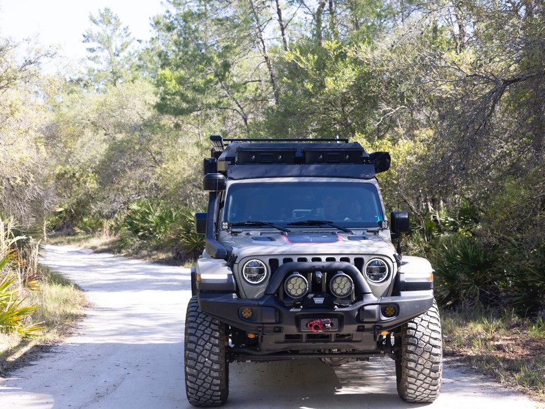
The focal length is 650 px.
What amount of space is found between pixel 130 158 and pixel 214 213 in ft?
90.0

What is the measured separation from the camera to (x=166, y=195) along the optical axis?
27631 millimetres

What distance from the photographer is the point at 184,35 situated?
97.2 feet

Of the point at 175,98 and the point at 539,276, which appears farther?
the point at 175,98

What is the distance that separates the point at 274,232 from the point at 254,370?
1.95 m

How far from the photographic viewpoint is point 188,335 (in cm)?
563

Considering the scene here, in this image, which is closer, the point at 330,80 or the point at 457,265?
the point at 457,265

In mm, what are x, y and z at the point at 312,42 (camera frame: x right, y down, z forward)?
(1340, -5407, 21514)

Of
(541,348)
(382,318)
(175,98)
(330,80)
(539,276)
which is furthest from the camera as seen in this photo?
(175,98)

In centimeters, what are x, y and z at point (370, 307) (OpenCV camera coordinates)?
(81, 84, 529)

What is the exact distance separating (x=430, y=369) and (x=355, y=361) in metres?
2.38

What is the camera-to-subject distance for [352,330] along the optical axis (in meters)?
5.31

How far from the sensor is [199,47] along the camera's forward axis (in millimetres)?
29363

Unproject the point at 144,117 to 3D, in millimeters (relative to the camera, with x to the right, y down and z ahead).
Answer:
(-7114, -4804, 35919)

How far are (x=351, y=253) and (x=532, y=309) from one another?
5198 millimetres

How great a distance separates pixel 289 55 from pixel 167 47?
31.5m

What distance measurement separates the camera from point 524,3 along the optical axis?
807 centimetres

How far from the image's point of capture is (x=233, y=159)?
24.1ft

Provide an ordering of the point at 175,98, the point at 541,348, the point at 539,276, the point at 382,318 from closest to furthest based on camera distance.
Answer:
1. the point at 382,318
2. the point at 541,348
3. the point at 539,276
4. the point at 175,98

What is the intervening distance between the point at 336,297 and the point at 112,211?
2900cm

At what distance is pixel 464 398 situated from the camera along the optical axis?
593 centimetres

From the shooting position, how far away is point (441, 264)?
10.9 metres

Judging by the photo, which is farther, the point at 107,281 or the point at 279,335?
the point at 107,281
